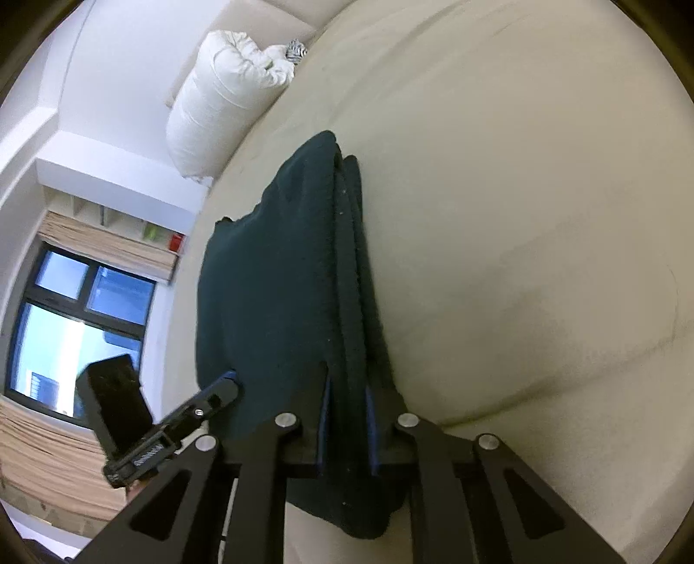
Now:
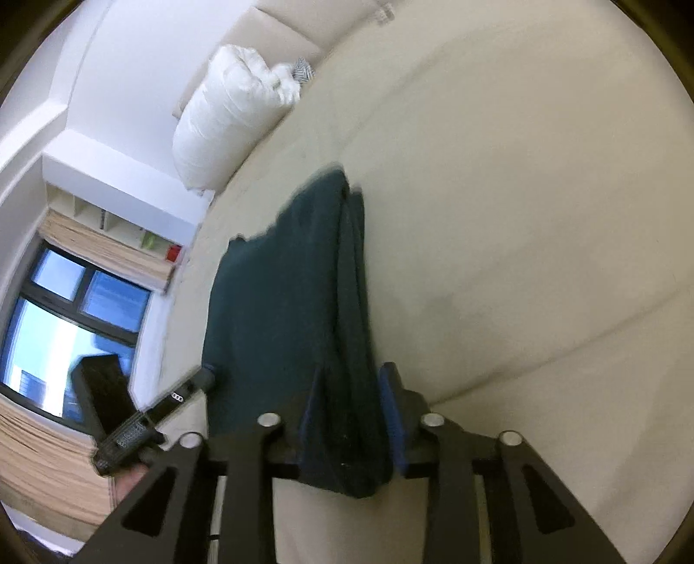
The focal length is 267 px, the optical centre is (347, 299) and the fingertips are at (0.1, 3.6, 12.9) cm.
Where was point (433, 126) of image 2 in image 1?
[434, 87]
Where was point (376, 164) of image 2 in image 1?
[373, 134]
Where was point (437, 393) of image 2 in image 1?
[458, 412]
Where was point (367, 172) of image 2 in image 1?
[363, 142]
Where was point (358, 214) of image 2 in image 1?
[354, 186]
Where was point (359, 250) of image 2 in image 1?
[359, 227]
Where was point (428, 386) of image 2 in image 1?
[446, 402]
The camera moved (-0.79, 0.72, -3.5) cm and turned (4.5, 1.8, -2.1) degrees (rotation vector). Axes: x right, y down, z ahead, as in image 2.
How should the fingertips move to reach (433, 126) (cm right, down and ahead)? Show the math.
In image 1: (434, 87)
Lens distortion: too large to triangulate
Estimated depth ≈ 22.5 cm
Right of the camera ≈ 8.9 cm
Down from the camera ≈ -18.0 cm
From the fingertips = (right, down, depth) - fingertips = (8.9, -18.0, 22.5) - (0.1, 3.6, 12.9) = (8.8, -21.6, 9.6) cm
If I closed now, would that point be between the fingertips? no
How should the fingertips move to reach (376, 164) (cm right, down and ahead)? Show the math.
In image 1: (373, 134)
Lens distortion: too large to triangulate
Estimated depth ≈ 26.9 cm
Right of the camera ≈ 3.2 cm
Down from the camera ≈ -15.1 cm
From the fingertips = (right, down, depth) - fingertips = (3.2, -15.1, 26.9) - (0.1, 3.6, 12.9) = (3.1, -18.7, 14.0) cm
If I closed now, would that point be between the fingertips? no
